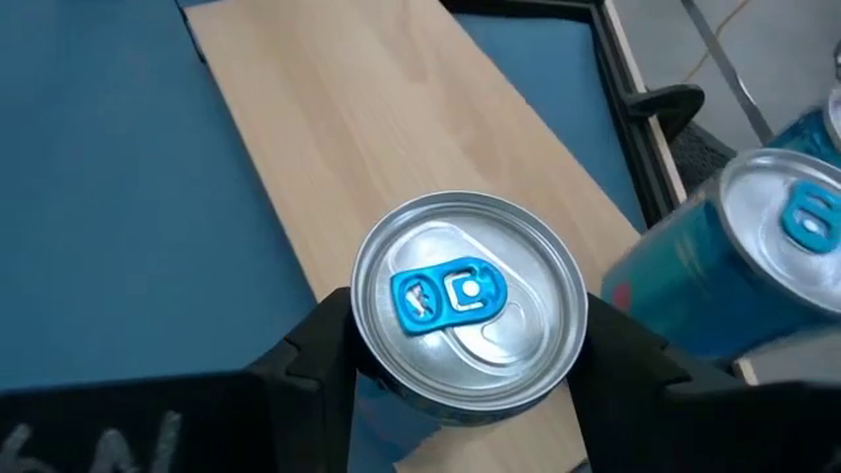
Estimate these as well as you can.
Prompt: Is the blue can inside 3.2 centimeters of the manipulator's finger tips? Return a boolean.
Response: True

